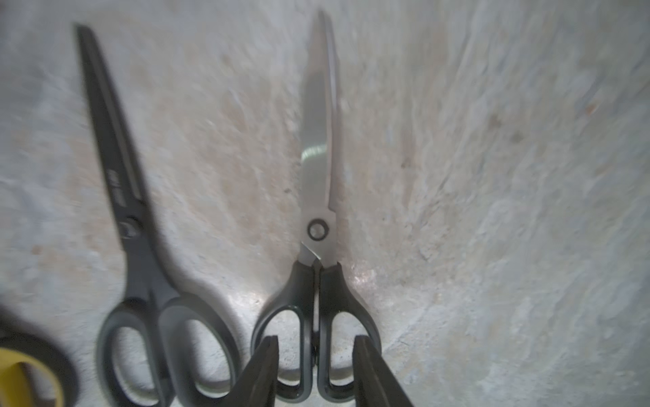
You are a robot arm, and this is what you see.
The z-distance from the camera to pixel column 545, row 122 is 10.4 cm.
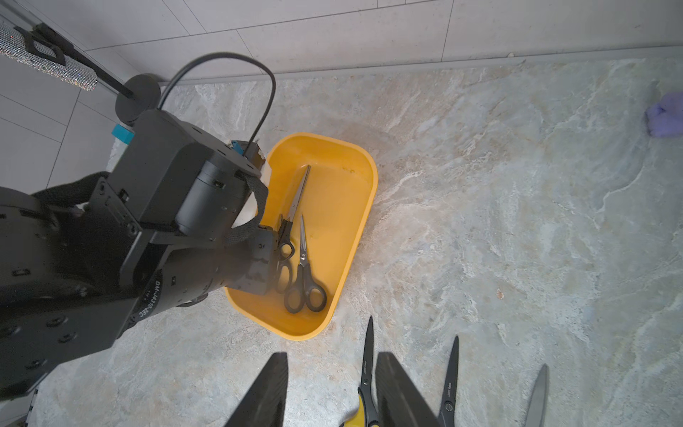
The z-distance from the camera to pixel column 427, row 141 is 36.4 cm.
